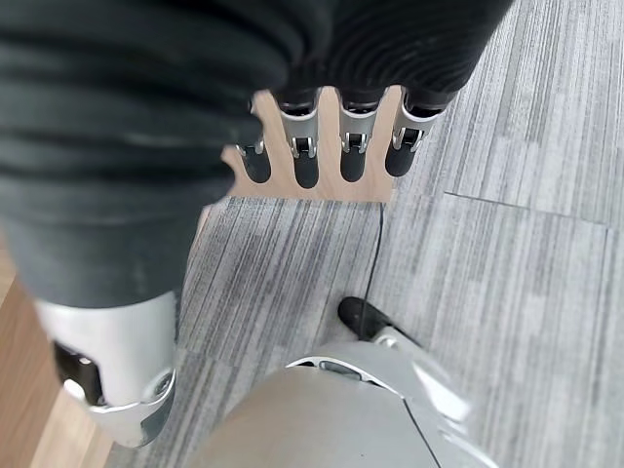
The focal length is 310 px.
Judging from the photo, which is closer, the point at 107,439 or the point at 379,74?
the point at 379,74

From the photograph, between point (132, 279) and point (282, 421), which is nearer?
point (132, 279)

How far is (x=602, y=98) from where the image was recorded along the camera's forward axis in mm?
654

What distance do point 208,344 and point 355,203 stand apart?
1.458 feet

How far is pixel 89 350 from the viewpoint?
0.067 metres

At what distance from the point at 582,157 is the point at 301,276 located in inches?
24.72

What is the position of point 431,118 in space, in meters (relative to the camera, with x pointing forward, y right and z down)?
(0.124, 0.054, -0.052)

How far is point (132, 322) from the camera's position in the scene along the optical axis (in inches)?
2.67

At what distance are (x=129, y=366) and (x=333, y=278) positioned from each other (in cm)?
58.8

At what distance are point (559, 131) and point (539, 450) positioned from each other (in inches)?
24.57

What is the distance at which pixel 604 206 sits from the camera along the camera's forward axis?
0.595 meters

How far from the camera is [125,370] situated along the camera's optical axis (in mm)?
75

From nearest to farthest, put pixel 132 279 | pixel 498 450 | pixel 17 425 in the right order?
pixel 132 279 < pixel 498 450 < pixel 17 425

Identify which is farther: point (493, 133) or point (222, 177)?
point (493, 133)

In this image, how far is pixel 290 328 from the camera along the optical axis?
63.8cm

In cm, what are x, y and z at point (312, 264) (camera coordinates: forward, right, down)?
(66.6, 3.4, 3.5)

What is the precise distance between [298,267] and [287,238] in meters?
0.073

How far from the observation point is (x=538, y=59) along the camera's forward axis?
70.3cm

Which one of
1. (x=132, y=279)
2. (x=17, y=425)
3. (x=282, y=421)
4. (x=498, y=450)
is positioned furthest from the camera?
(x=17, y=425)

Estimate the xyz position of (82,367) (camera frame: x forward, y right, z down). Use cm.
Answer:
(7.0, -4.9, 2.7)

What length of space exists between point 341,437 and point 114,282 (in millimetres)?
136

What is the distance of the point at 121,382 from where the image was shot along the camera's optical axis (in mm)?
77

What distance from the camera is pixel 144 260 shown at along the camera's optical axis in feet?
0.203
